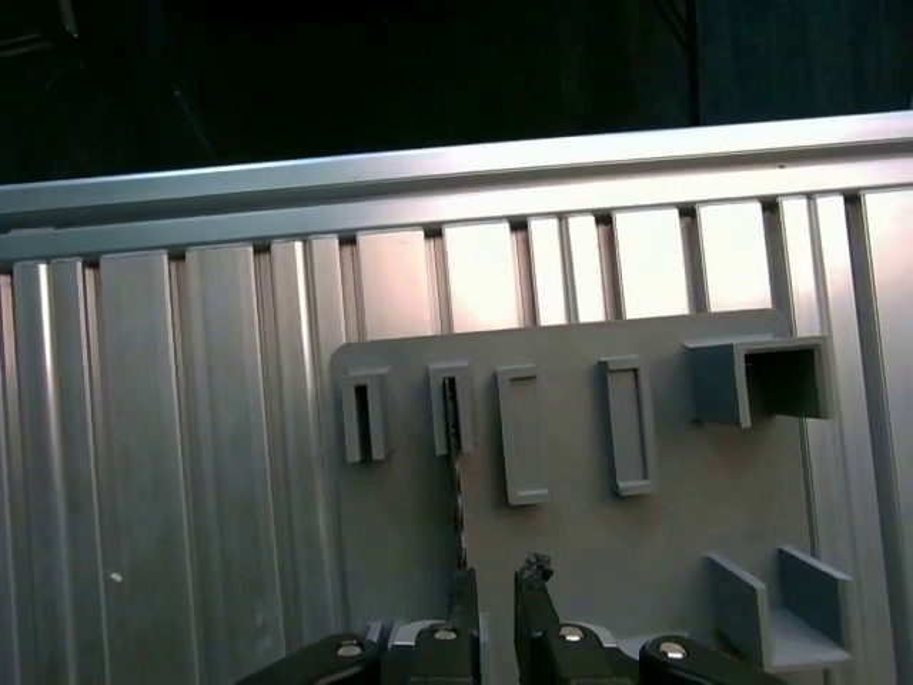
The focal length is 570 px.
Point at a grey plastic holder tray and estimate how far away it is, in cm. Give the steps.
Location: (632, 448)
Endpoints: (342, 525), (803, 488)
Apparent size = √((803 − 342)² + (525 − 488)²) = 462 px
Physical size ≈ 20.8 cm
Depth = focal length × physical size / apparent size = 570 × 20.8 / 462 = 25.7 cm
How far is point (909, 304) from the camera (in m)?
0.264
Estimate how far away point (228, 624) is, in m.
0.253
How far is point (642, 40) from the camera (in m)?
1.109
